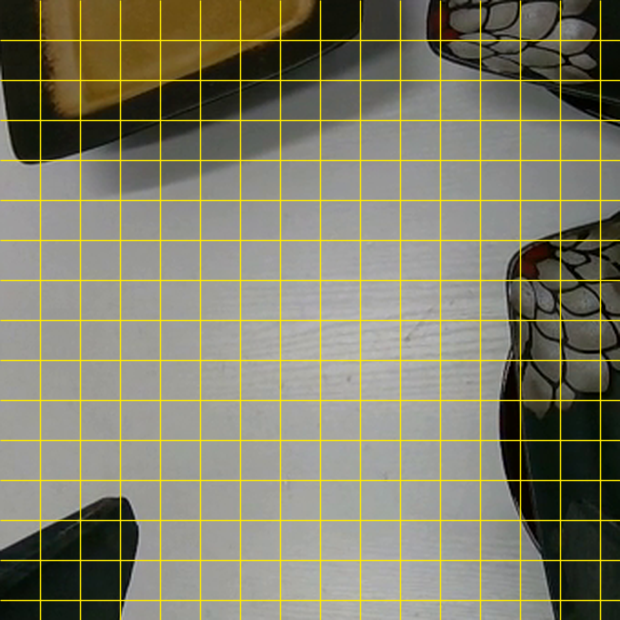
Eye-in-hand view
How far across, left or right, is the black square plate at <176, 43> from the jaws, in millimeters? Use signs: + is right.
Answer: -85
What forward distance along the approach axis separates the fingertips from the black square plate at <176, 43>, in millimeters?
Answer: 287
